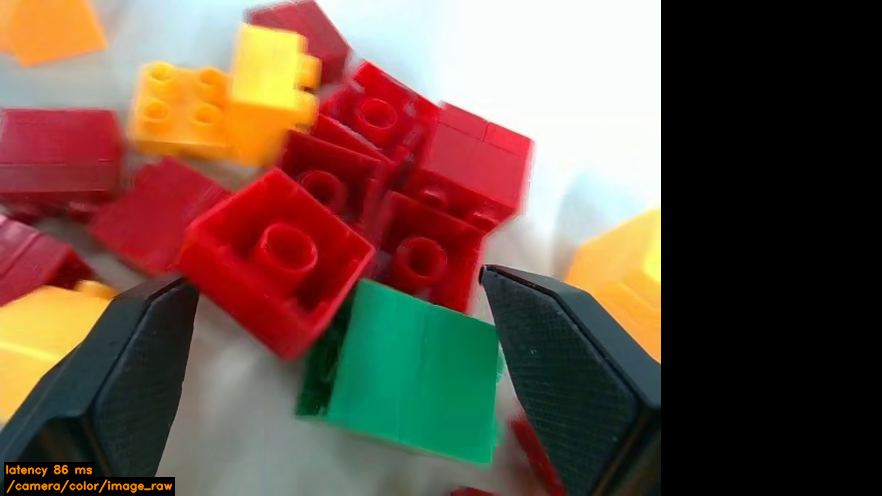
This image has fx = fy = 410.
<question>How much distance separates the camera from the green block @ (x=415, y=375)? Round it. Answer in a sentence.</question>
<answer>The green block @ (x=415, y=375) appears at a camera distance of 9 centimeters.</answer>
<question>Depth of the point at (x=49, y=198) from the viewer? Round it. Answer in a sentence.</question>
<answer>The camera is separated from the point at (x=49, y=198) by 10 centimeters.</answer>
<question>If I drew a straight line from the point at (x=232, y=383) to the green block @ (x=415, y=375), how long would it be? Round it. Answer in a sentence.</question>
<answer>A string stretched from the point at (x=232, y=383) to the green block @ (x=415, y=375) would measure 5 centimeters.</answer>
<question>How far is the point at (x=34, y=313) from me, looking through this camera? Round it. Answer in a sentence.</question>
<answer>In this image, the depth of the point at (x=34, y=313) is roughly 8 centimeters.</answer>
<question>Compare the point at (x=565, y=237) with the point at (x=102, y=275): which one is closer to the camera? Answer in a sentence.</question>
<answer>Of the point at (x=565, y=237) and the point at (x=102, y=275), the lower depth value goes to the point at (x=102, y=275).</answer>
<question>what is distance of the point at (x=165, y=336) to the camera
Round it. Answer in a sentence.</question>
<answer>The point at (x=165, y=336) appears at a camera distance of 8 centimeters.</answer>
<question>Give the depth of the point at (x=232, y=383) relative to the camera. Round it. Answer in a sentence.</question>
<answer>In camera coordinates, the point at (x=232, y=383) has a depth of 10 centimeters.</answer>
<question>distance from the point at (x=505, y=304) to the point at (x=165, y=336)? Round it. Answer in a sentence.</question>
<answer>A straight line from the point at (x=505, y=304) to the point at (x=165, y=336) would be 7 centimeters long.</answer>
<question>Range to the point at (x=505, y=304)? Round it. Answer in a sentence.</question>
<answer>Along the camera's viewing axis, the point at (x=505, y=304) is 9 centimeters out.</answer>
